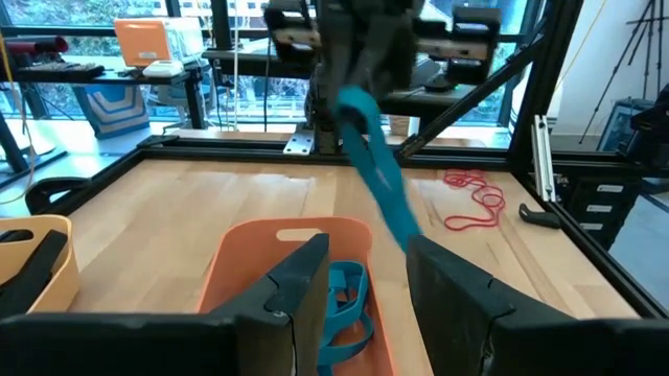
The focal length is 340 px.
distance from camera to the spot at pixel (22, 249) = 1 ft
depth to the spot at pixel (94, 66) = 6 ft
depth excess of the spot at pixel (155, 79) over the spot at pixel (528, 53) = 4 ft
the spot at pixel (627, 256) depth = 6 ft
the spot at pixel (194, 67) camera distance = 6 ft
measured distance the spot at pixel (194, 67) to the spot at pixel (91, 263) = 6 ft
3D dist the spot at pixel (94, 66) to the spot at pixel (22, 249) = 6 ft
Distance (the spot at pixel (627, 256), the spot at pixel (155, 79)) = 9 ft
